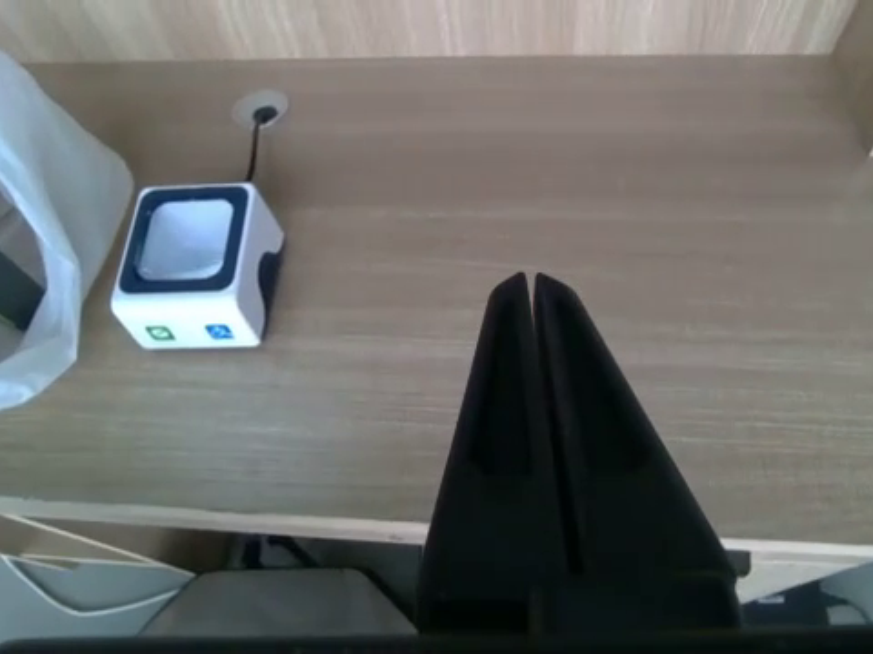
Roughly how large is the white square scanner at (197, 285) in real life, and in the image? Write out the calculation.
Real size: about 12.3 cm
Opposite edges: (197, 186), (197, 347)
Apparent size = 347 - 186 = 161 px
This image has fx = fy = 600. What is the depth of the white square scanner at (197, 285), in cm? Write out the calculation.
Depth = focal length * real size / apparent size = 600 * 12.3 / 161 = 45.8 cm
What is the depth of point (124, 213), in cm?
52.1
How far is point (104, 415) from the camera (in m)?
0.435
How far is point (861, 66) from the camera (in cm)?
53.6
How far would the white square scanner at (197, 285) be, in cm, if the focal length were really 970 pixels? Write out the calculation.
Depth = focal length * real size / apparent size = 970 * 12.3 / 161 = 74.1 cm
